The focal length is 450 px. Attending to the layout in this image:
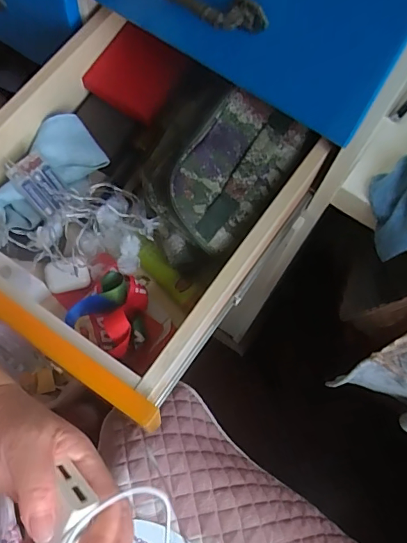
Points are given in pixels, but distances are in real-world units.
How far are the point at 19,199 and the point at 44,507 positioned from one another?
0.443m

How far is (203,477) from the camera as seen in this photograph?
635 millimetres

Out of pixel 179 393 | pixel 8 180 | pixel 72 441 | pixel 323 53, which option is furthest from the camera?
pixel 179 393

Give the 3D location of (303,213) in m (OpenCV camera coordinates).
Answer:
(0.142, -0.079, 0.671)

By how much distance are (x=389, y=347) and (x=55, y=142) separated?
50.0cm

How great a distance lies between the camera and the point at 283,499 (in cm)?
67.6

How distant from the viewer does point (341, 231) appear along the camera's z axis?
116.9 centimetres

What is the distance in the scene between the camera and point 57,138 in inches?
24.18

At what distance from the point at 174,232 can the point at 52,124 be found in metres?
0.234

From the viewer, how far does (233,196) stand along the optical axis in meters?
0.544

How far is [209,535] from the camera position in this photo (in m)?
0.603

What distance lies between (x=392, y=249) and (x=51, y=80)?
0.474 m

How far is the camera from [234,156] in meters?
0.562

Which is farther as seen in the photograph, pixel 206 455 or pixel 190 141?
pixel 206 455

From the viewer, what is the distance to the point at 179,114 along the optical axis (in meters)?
0.599

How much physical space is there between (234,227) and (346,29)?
21.2 cm

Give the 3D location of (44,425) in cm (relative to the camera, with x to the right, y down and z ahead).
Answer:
(-9.5, 9.1, 25.2)

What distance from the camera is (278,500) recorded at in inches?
26.16

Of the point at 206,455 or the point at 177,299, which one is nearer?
the point at 177,299

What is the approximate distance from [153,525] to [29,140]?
1.812 feet

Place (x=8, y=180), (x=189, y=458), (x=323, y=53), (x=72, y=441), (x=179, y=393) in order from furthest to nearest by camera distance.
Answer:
(x=179, y=393) → (x=189, y=458) → (x=8, y=180) → (x=323, y=53) → (x=72, y=441)

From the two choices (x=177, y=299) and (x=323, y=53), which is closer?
(x=323, y=53)

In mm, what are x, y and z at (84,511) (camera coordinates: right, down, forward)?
(-67, 135, 232)
